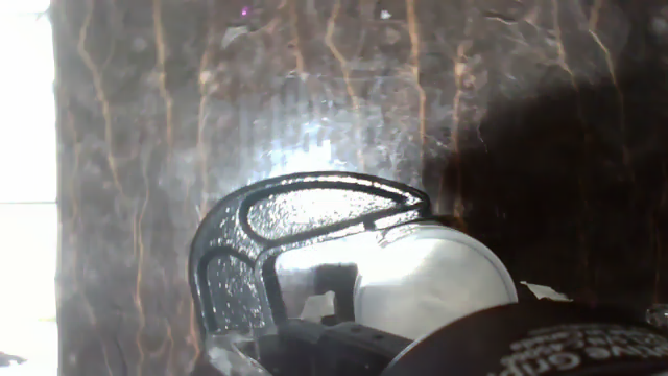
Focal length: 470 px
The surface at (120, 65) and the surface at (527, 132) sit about 24.1 cm from each other.
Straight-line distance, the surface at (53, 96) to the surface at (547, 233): 30.0 cm.
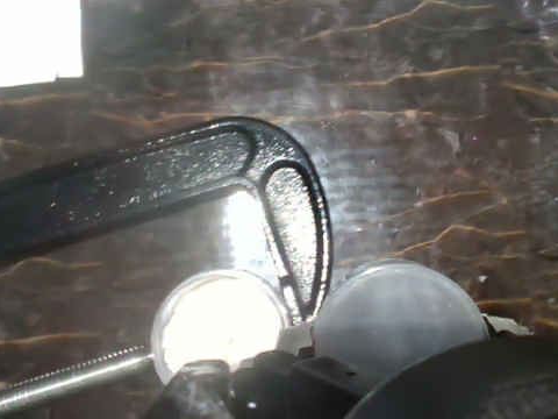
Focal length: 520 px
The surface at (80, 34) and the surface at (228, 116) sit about 11.1 cm from each other.
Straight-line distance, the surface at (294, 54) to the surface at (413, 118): 8.5 cm.
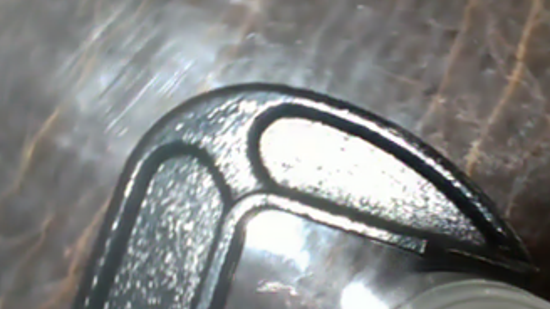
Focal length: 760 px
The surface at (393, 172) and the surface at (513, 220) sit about 4.9 cm from each other.
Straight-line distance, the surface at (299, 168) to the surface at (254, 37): 5.1 cm.
